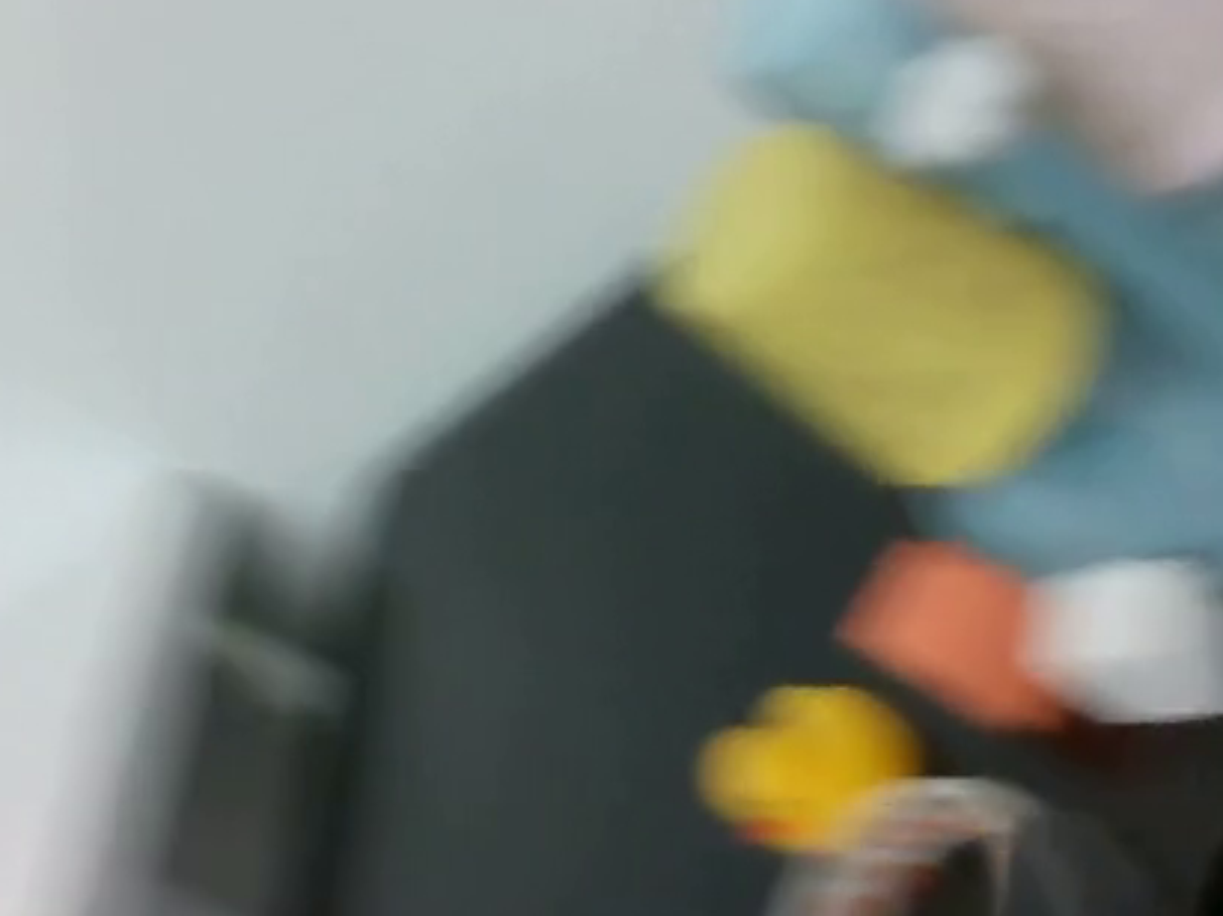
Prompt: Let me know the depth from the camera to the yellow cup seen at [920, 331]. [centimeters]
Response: 36.3 centimeters

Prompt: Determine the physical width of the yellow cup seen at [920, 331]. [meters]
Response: 0.055 meters

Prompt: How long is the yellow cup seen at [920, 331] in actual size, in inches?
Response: 3.4 inches

